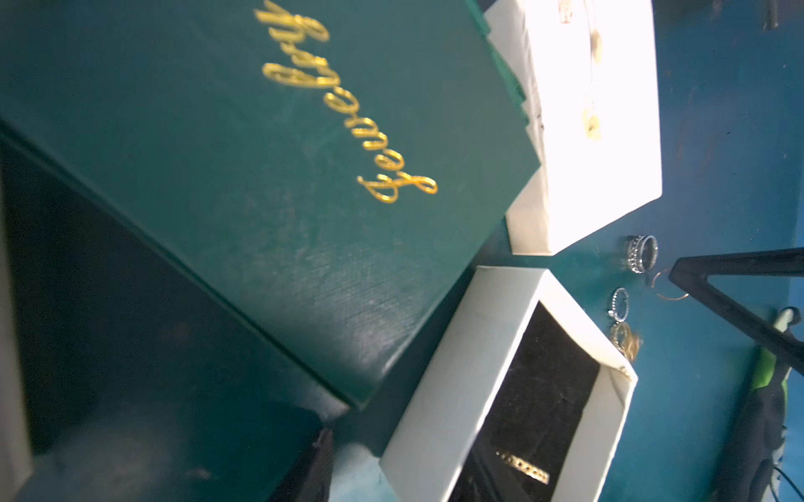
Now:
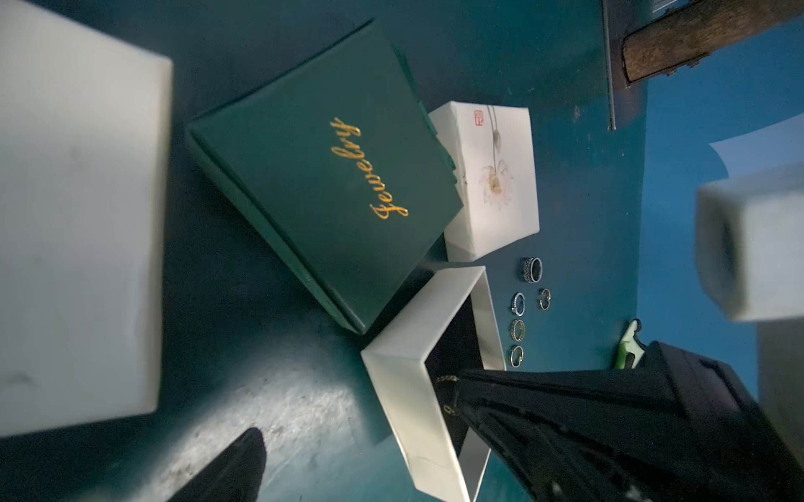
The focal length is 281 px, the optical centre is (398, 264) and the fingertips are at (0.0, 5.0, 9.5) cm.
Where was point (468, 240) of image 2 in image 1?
[545, 222]
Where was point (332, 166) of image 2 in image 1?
[270, 107]
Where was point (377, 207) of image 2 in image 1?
[374, 181]
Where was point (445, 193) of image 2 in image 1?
[509, 146]
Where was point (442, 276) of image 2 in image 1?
[490, 282]
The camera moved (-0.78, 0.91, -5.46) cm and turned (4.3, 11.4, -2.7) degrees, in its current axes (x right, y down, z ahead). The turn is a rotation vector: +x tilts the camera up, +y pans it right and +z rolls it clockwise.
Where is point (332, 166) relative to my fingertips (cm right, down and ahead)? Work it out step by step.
Match in image 1: (270, 107)
Lens distortion: small
Without the rotation = (270, 107) rotated by (-4.3, -11.4, 2.7) degrees = (210, 110)
Shift in x = 210 − 332 = -122 px
Pixels from centre = 210 − 398 = -188 px
Depth = (focal length × move right − pixels from centre × move ahead) ÷ shift = (281 × (-0.78) − (-188) × (-5.46)) ÷ (-122) = (-219.18 − 1026.48) ÷ (-122) = -1245.66 ÷ (-122) = 10.2 cm
Right of the camera ≈ -2.4 cm
Down from the camera ≈ -3.3 cm
Offset = (right, down, depth) − fingertips = (-2.4, -3.3, 10.2) − (0.0, 5.0, 9.5) = (-2.4, -8.3, 0.7) cm
Between the fingers? no
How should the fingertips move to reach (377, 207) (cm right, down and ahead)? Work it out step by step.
Match in image 1: (374, 181)
Lens distortion: small
Without the rotation = (374, 181) rotated by (-4.3, -11.4, 2.7) degrees = (321, 199)
Shift in x = 321 − 377 = -56 px
Pixels from centre = 321 − 398 = -77 px
Depth = (focal length × move right − pixels from centre × move ahead) ÷ shift = (281 × (-0.78) − (-77) × (-5.46)) ÷ (-56) = (-219.18 − 420.42) ÷ (-56) = -639.6 ÷ (-56) = 11.4 cm
Right of the camera = (x − centre x) × depth ÷ focal length = (377 − 398) × 11.4 ÷ 281 = -0.9 cm
Down from the camera = (y − centre y) × depth ÷ focal length = (207 − 264) × 11.4 ÷ 281 = -2.3 cm
Offset = (right, down, depth) − fingertips = (-0.9, -2.3, 11.4) − (0.0, 5.0, 9.5) = (-0.9, -7.3, 1.9) cm
Between the fingers? no
